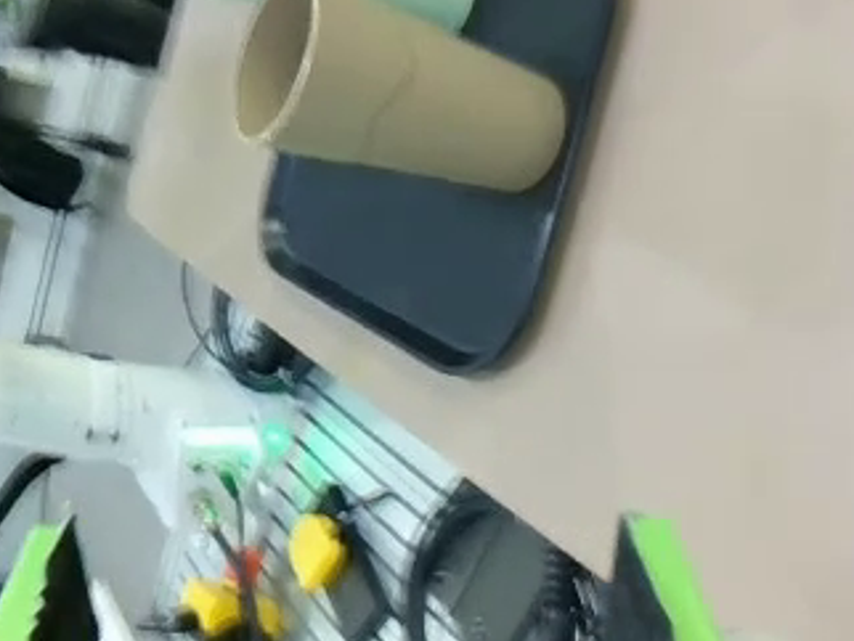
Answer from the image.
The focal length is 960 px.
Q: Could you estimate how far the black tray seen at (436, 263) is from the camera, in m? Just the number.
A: 0.572
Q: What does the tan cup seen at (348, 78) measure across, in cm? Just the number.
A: 7.3
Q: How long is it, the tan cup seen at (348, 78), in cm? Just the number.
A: 16.8
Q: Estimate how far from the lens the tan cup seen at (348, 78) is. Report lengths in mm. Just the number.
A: 417
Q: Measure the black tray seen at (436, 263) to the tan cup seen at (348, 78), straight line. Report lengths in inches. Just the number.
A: 7.2
